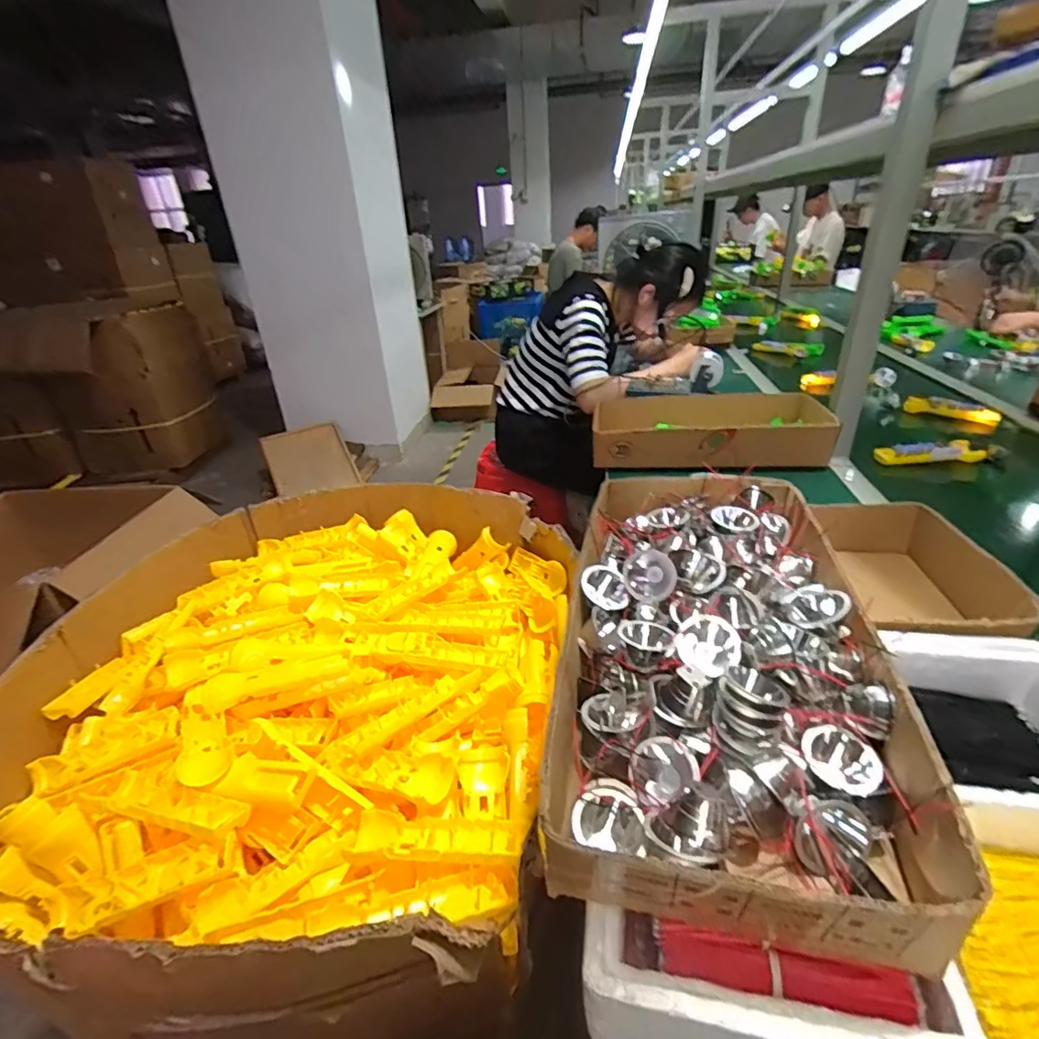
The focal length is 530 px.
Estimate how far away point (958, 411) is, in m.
1.125
